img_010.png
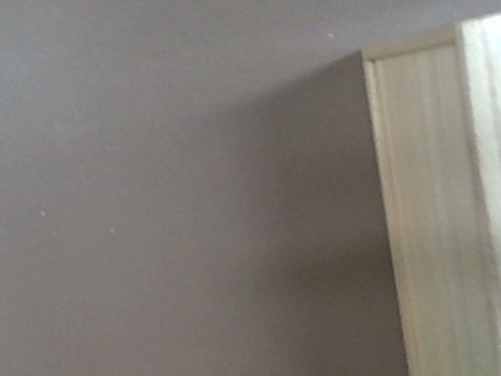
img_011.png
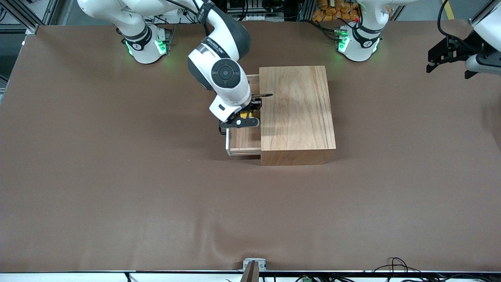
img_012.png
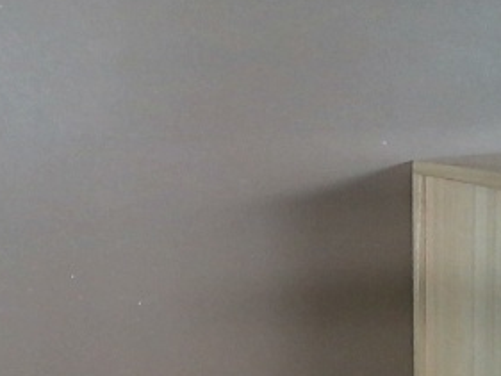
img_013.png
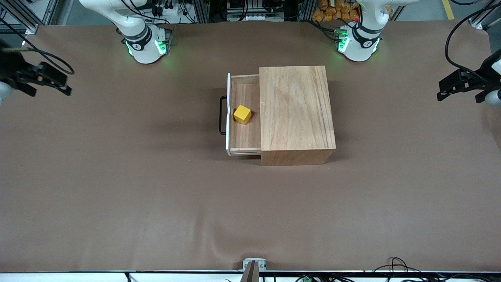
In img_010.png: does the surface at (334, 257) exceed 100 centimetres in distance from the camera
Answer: nope
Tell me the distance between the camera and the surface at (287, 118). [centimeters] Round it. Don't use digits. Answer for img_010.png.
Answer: sixty-four centimetres
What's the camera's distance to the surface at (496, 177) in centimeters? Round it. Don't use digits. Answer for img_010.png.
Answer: forty-four centimetres
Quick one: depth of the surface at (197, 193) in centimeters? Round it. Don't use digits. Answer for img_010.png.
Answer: sixty-four centimetres
